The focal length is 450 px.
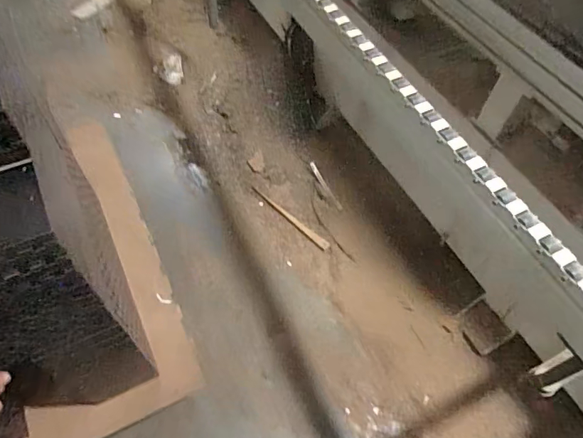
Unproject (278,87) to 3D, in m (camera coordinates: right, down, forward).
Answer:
(-0.061, -0.608, 2.081)

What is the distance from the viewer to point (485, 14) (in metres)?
1.144

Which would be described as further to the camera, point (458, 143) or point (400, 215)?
point (400, 215)

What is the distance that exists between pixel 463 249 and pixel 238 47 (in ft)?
4.783

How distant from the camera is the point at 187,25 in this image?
8.251 feet

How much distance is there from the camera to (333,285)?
1.674m

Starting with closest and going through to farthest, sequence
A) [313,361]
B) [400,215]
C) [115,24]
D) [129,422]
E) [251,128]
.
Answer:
[129,422], [313,361], [400,215], [251,128], [115,24]

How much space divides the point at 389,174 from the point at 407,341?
0.681 metres

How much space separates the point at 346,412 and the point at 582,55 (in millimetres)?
1141

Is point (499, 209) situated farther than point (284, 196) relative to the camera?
No

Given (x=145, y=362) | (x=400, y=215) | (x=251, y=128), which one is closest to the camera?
(x=145, y=362)

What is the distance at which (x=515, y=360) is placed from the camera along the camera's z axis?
56.88 inches

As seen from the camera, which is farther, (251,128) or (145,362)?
(251,128)

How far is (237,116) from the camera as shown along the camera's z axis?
2.094m

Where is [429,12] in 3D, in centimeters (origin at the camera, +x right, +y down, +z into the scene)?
(40.9, -61.1, 133.7)

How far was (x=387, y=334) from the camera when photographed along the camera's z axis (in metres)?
1.556

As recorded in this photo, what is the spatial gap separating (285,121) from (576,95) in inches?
48.14

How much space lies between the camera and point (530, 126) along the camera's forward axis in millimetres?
1226

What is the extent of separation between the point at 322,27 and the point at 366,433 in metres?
1.154

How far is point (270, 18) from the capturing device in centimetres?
228.6

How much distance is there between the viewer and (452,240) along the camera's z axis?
5.297 ft

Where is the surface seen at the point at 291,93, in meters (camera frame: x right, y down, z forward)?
(0.002, -0.565, 2.035)

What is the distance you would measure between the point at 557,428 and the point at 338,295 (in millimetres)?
768
